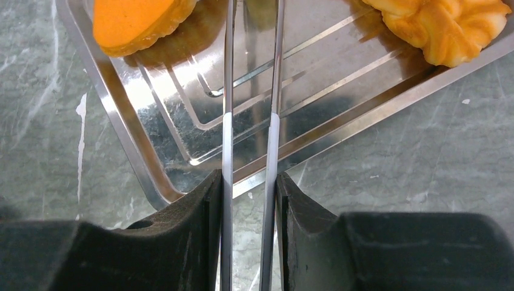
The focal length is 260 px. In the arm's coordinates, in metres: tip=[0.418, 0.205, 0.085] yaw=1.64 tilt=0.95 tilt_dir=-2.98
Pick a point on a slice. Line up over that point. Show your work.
Slice: at (134, 21)
Where the gripper would land: (265, 172)
Error right in the image: about -0.096 m
Error up in the image: about 0.115 m
Image right, in the arm's axes = (cos(yaw), sin(yaw)) = (cos(1.64), sin(1.64)) = (-0.069, 0.998)
Image up, in the arm's axes = (-sin(yaw), cos(yaw)) = (-0.998, -0.069)
Move = error right * image right + error up * image up = -0.096 * (-0.069, 0.998) + 0.115 * (-0.998, -0.069) = (-0.108, -0.104) m
New position = tip + move = (0.418, 0.205) + (-0.108, -0.104) = (0.310, 0.101) m
Length of the move = sqrt((-0.108)^2 + (-0.104)^2) = 0.150 m
Lined up to begin with (within 0.02 m)? 0.150 >= 0.02, so no
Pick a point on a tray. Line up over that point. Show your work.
Tray: at (357, 75)
Where the gripper would land: (265, 172)
Error right in the image: about 0.077 m
Error up in the image: about 0.081 m
Image right, in the arm's axes = (cos(yaw), sin(yaw)) = (cos(1.64), sin(1.64)) = (-0.069, 0.998)
Image up, in the arm's axes = (-sin(yaw), cos(yaw)) = (-0.998, -0.069)
Move = error right * image right + error up * image up = 0.077 * (-0.069, 0.998) + 0.081 * (-0.998, -0.069) = (-0.086, 0.071) m
New position = tip + move = (0.418, 0.205) + (-0.086, 0.071) = (0.332, 0.276) m
Length of the move = sqrt((-0.086)^2 + 0.071^2) = 0.112 m
Lined up to begin with (within 0.02 m)? 0.112 >= 0.02, so no
